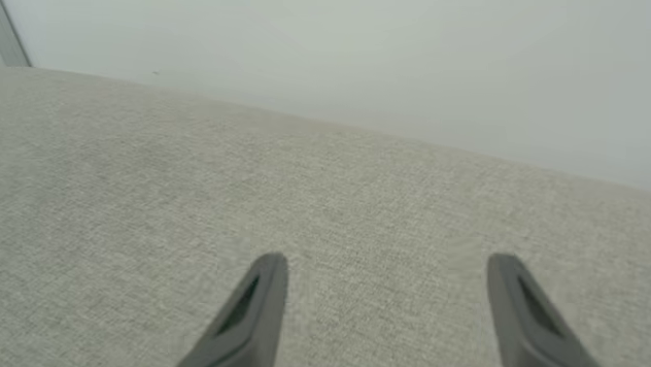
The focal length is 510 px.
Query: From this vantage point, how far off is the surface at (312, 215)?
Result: About 8.9in.
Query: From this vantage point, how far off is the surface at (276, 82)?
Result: About 21.8in.
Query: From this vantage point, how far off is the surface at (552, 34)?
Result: About 14.7in.
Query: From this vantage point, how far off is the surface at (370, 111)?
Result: About 19.7in.
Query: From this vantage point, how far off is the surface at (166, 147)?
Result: About 11.9in.
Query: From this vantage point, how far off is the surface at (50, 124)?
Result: About 13.8in.
